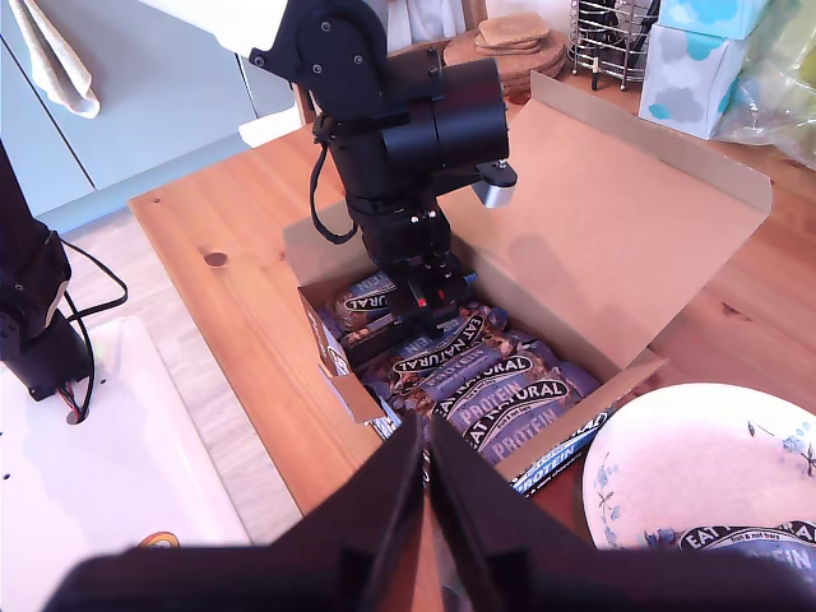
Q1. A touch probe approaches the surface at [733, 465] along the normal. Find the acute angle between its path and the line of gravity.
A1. about 3°

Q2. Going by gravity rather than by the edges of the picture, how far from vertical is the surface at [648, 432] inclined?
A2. about 49°

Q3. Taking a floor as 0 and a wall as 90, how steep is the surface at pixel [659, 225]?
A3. about 31°

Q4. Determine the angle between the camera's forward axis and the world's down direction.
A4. about 45°

